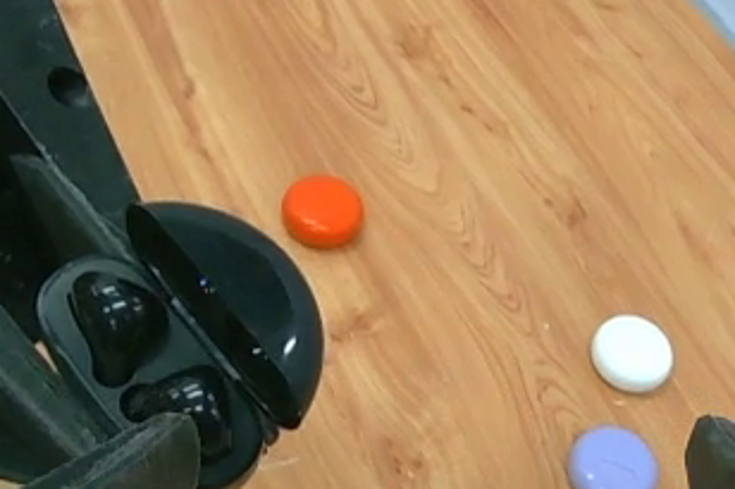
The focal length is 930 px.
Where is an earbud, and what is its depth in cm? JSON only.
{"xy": [122, 323], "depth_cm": 15.7}
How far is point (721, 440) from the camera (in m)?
0.134
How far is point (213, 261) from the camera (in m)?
0.156
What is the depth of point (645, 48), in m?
0.763
